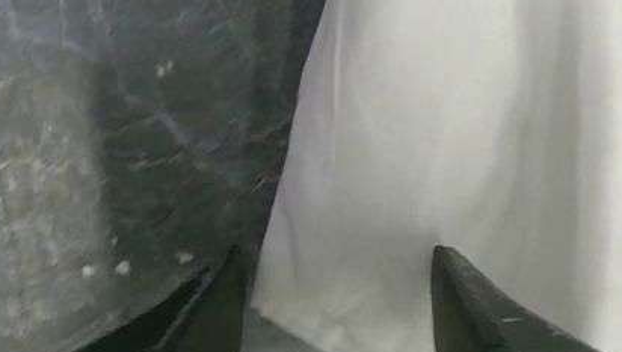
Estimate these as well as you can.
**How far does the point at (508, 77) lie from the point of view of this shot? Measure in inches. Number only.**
5.8

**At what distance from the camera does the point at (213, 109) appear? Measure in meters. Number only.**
0.144

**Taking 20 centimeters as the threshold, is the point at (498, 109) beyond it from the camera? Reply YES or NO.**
NO.

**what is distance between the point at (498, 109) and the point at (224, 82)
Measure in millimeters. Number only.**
62

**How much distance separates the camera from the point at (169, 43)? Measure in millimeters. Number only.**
139

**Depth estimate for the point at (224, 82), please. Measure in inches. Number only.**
5.6

